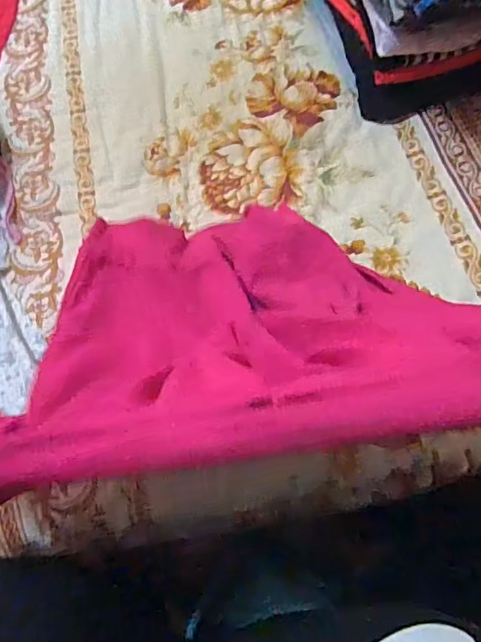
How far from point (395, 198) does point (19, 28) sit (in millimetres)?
685

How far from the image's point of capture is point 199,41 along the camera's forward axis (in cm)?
81.4

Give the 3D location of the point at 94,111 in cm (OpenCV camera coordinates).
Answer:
(-22.8, -32.7, 77.5)

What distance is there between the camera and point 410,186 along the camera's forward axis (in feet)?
2.376

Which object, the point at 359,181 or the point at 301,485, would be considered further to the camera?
the point at 359,181

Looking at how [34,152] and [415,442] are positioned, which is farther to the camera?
[34,152]

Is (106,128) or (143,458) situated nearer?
(143,458)

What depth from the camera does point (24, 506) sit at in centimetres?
57.9

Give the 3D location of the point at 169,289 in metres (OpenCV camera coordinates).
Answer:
(-0.088, -0.039, 0.627)

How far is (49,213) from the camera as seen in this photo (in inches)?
28.21

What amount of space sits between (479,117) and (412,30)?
18.2 cm

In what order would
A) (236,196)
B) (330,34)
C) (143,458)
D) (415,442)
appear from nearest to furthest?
(143,458), (415,442), (236,196), (330,34)

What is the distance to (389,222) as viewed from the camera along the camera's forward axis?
70.4 centimetres

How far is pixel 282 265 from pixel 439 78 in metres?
0.377

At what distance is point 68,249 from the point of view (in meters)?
0.699

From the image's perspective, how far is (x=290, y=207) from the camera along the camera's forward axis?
0.718 meters

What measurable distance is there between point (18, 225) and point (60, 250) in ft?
0.249

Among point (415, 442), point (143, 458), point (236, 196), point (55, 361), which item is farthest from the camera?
point (236, 196)

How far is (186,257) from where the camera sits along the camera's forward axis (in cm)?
65.5

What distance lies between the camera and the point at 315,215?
0.716 meters

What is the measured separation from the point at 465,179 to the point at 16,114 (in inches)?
26.28

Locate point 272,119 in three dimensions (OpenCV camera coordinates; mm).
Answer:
(48, -304, 772)

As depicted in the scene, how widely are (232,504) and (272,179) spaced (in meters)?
0.434
